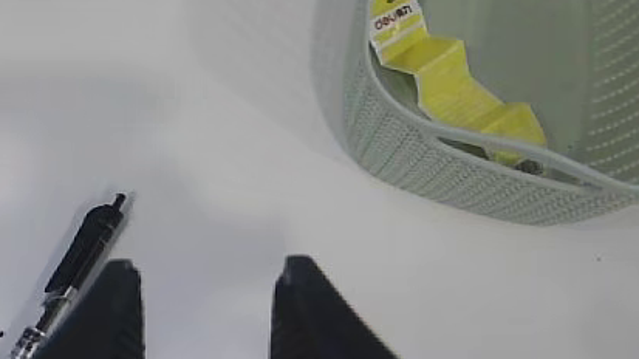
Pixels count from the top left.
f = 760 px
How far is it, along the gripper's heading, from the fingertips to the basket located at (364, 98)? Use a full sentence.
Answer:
Along the gripper's pointing direction, the basket located at (364, 98) lies ahead of the fingertips by 21.2 cm.
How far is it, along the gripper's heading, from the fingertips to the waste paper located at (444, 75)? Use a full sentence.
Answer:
Along the gripper's pointing direction, the waste paper located at (444, 75) lies ahead of the fingertips by 28.4 cm.
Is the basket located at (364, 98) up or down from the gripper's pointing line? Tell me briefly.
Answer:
It's down in the gripper's frame.
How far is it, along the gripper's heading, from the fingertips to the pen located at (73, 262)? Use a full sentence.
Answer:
Along the gripper's pointing direction, the pen located at (73, 262) lies ahead of the fingertips by 19.7 cm.
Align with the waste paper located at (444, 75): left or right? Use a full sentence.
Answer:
Relative to the end effector, the waste paper located at (444, 75) falls on the right.
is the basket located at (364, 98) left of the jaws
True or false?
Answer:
false
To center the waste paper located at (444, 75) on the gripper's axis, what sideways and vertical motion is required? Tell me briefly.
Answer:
Go 13.6 cm to the right and 7.5 cm down.
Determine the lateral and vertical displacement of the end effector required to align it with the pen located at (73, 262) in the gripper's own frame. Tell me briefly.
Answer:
Go 5.7 cm to the left and 13.2 cm down.
